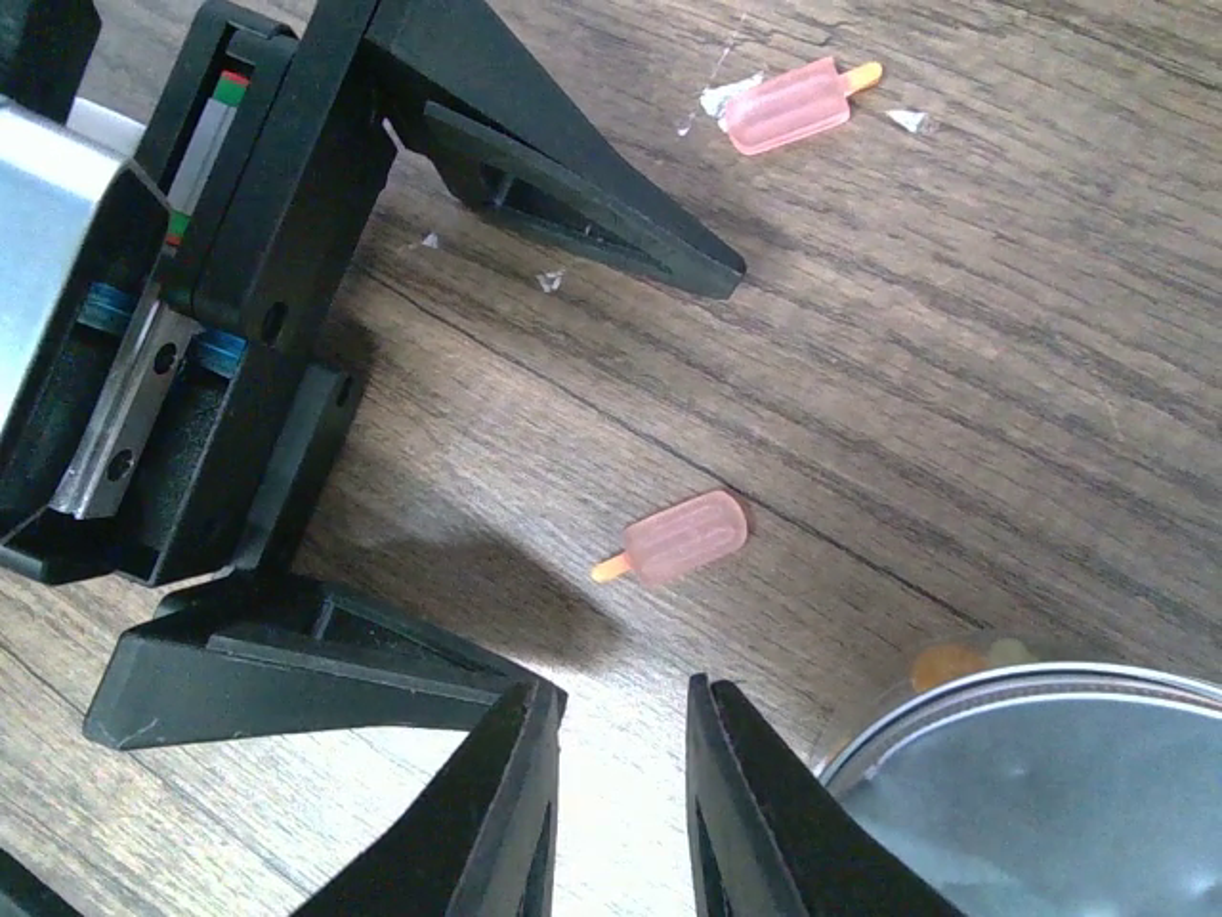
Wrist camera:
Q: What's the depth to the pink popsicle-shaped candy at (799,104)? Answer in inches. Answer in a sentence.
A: Measured from the camera, the pink popsicle-shaped candy at (799,104) is 6.7 inches away.
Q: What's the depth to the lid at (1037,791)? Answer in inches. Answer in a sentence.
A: Measured from the camera, the lid at (1037,791) is 4.8 inches away.
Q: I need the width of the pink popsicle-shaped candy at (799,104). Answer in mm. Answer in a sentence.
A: The breadth of the pink popsicle-shaped candy at (799,104) is about 16 millimeters.
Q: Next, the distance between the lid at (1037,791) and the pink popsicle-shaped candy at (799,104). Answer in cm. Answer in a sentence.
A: A string stretched from the lid at (1037,791) to the pink popsicle-shaped candy at (799,104) would measure 14.8 centimeters.
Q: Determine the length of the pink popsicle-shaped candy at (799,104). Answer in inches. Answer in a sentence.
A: The actual length of the pink popsicle-shaped candy at (799,104) is close to 1.4 inches.
